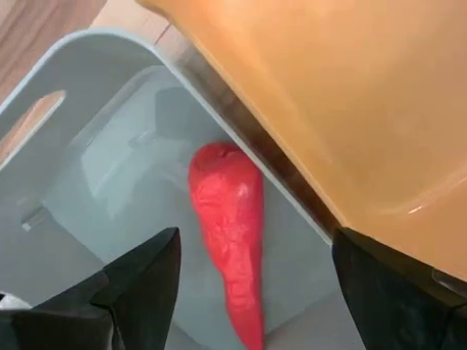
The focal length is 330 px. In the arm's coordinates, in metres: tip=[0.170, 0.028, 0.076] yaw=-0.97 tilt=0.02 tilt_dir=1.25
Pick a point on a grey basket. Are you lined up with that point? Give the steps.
Grey basket: pixel (20, 204)
Where the gripper would land: (249, 192)
Gap right in the picture ≈ -0.123 m
Gap up in the picture ≈ -0.014 m
Picture right, in the arm's axes = (cos(yaw), sin(yaw)) = (cos(-0.97), sin(-0.97)) = (0.565, -0.825)
Picture up, in the arm's axes = (-sin(yaw), cos(yaw)) = (0.825, 0.565)
Move = gap right · picture right + gap up · picture up = -0.123 · (0.565, -0.825) + (-0.014) · (0.825, 0.565) = (-0.081, 0.094) m
New position = tip + move = (0.170, 0.028) + (-0.081, 0.094) = (0.089, 0.122) m
Length of the move = √((-0.081)² + 0.094²) = 0.124 m
Lined up (within 0.02 m)? 0.124 ≥ 0.02, so no
